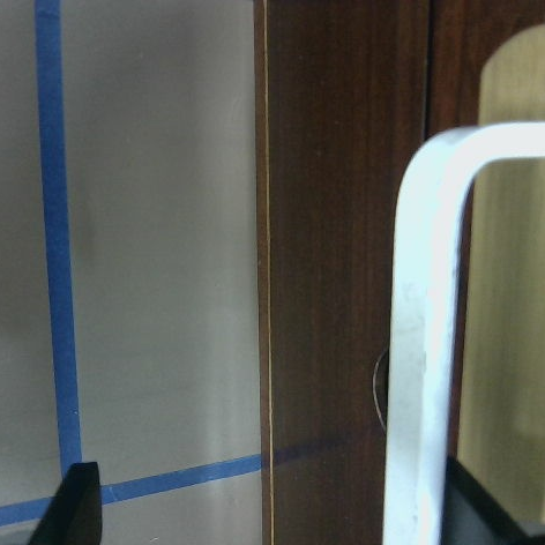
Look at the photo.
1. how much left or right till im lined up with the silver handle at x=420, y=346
right 3.2 centimeters
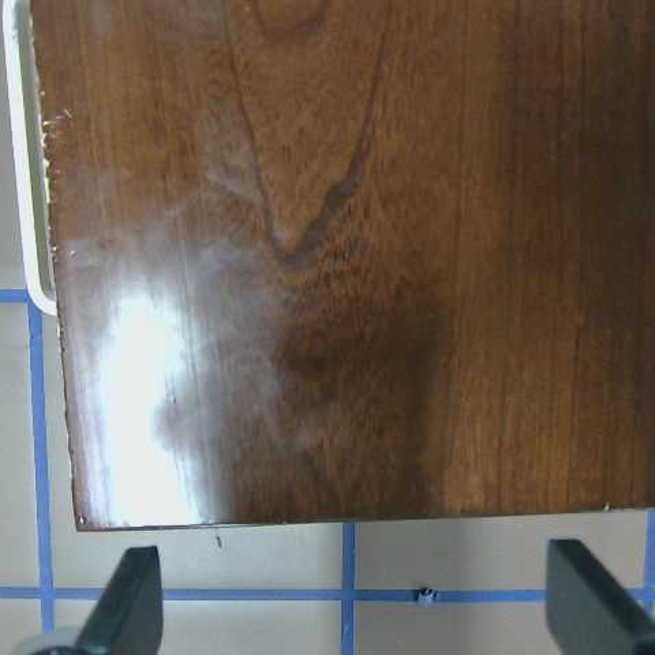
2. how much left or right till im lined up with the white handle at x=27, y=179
left 14.9 centimeters
